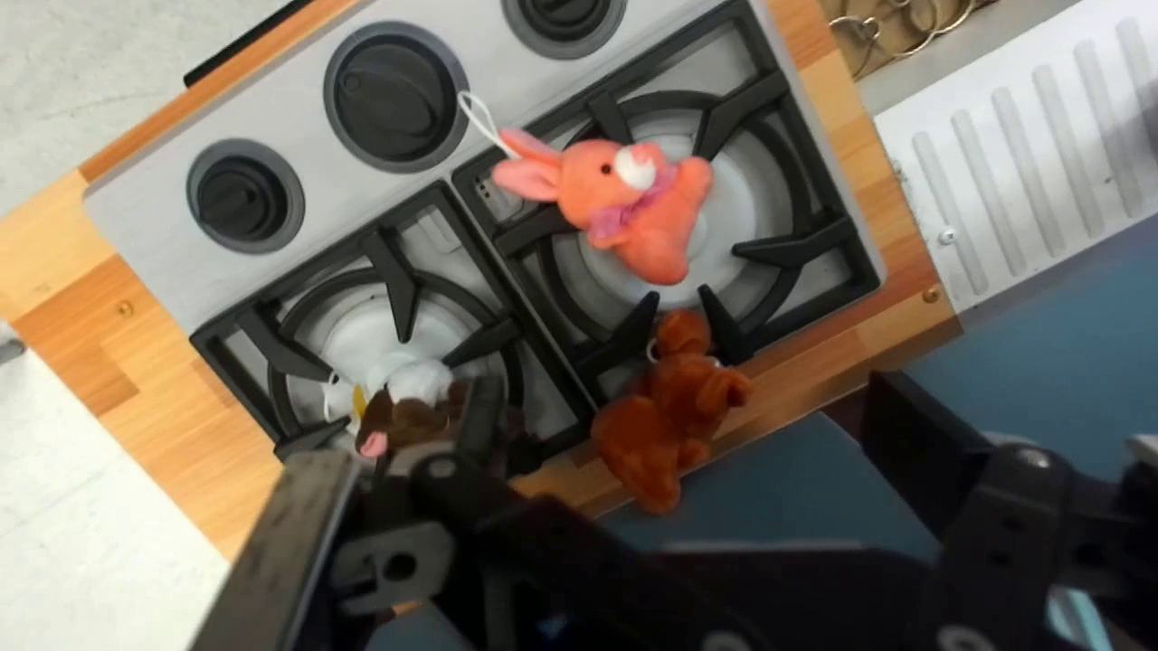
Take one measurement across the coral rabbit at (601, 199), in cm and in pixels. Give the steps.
True size: about 7.8 cm
Edge pixels: (493, 169), (694, 225)
Size in pixels = sqrt((694 - 493)^2 + (225 - 169)^2) = 209 px
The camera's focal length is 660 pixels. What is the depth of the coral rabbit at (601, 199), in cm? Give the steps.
Depth = focal length * true size / size in pixels = 660 * 7.8 / 209 = 24.6 cm
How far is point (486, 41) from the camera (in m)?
0.261
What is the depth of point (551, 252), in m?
0.278
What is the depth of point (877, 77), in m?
0.349
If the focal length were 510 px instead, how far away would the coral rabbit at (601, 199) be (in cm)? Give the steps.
Depth = focal length * true size / size in pixels = 510 * 7.8 / 209 = 19.0 cm
